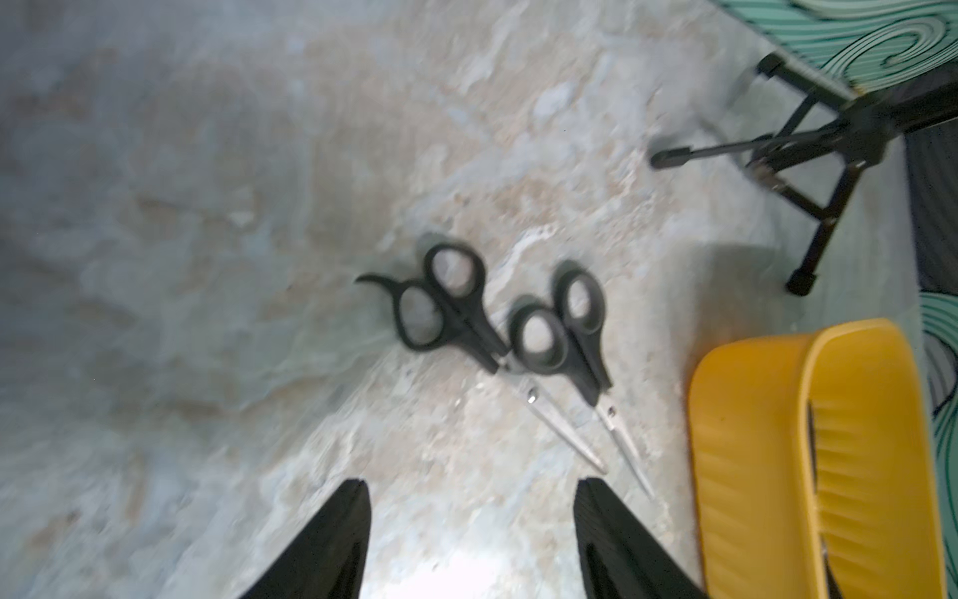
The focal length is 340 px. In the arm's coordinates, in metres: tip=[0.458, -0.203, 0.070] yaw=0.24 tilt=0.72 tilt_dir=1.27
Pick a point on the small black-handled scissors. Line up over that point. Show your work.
Small black-handled scissors: pixel (570, 356)
Where the gripper would land: (418, 444)
Offset right in the image ~ 0.079 m
Offset up in the image ~ 0.035 m
Image right, in the arm's axes = (cos(yaw), sin(yaw)) = (cos(0.24), sin(0.24)) = (0.971, 0.238)
Image up, in the arm's axes = (-sin(yaw), cos(yaw)) = (-0.238, 0.971)
Move = offset right * image right + offset up * image up = 0.079 * (0.971, 0.238) + 0.035 * (-0.238, 0.971) = (0.068, 0.053) m
Target = tip + move = (0.458, -0.203) + (0.068, 0.053) = (0.526, -0.150) m
Length of the move = sqrt(0.068**2 + 0.053**2) = 0.086 m
Lined up before moving (within 0.02 m)? 0.086 >= 0.02, so no
